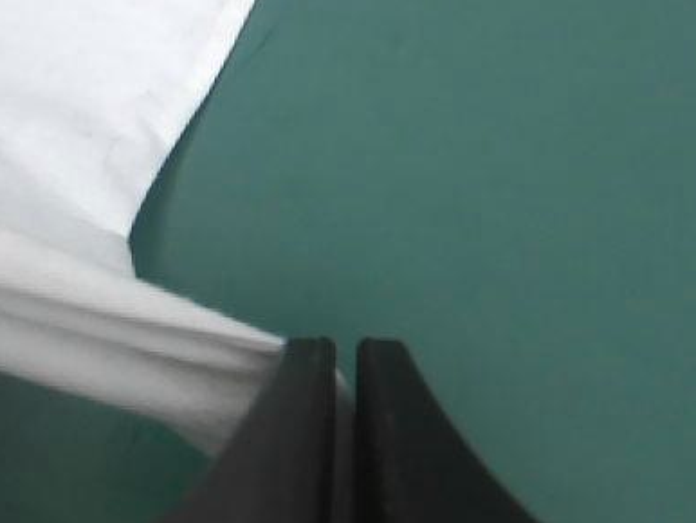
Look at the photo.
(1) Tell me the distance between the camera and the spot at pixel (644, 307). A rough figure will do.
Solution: 10 inches
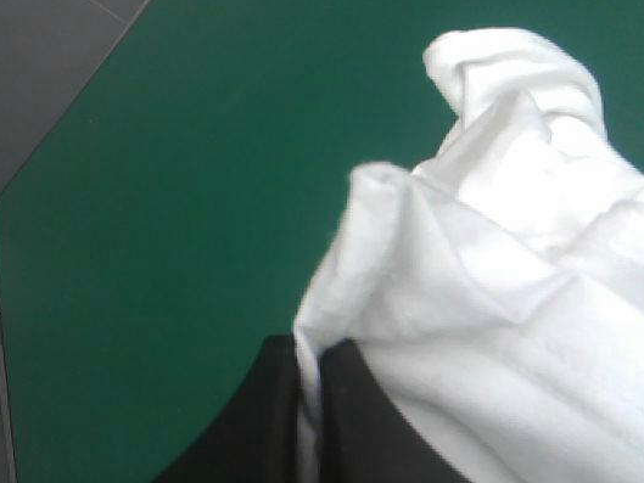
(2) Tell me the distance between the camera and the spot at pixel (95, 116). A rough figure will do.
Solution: 20 inches
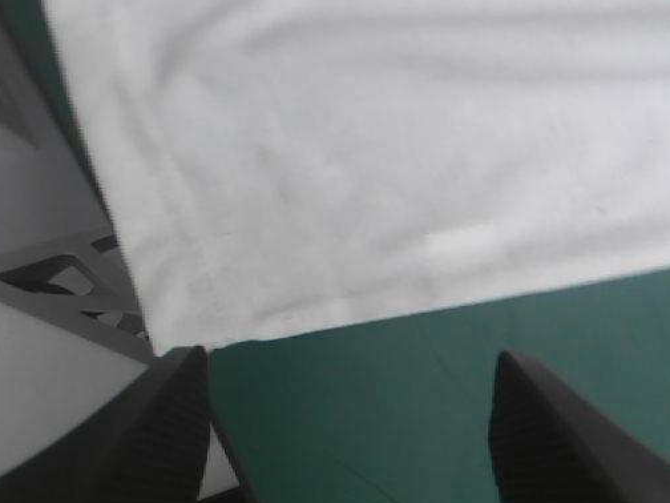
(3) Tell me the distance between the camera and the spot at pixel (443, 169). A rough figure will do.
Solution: 7 inches
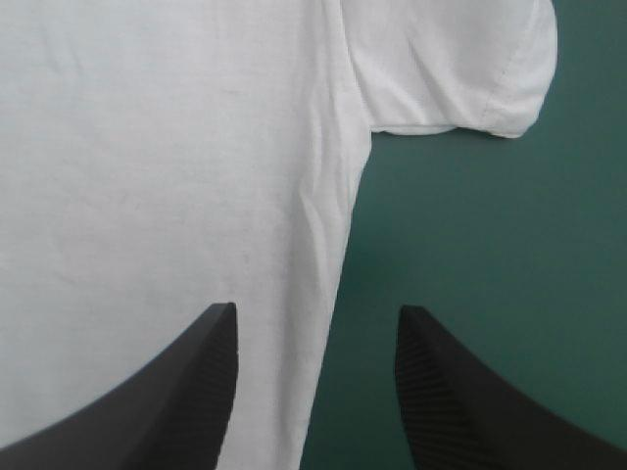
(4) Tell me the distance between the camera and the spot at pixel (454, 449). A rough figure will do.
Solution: 3 inches
